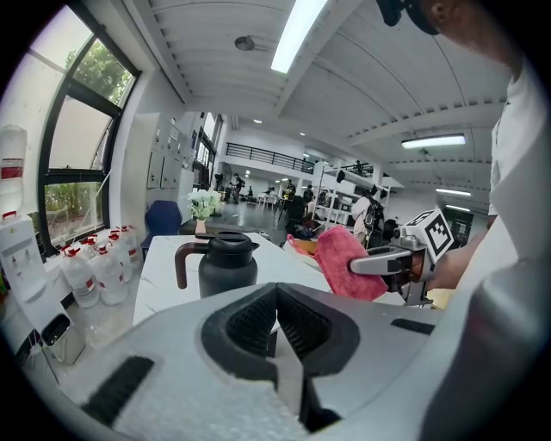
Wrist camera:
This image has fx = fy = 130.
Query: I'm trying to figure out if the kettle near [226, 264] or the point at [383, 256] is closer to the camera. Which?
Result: the point at [383, 256]
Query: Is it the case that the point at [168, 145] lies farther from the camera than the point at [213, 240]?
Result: yes
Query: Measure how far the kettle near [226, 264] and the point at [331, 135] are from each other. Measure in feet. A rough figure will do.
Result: 12 feet
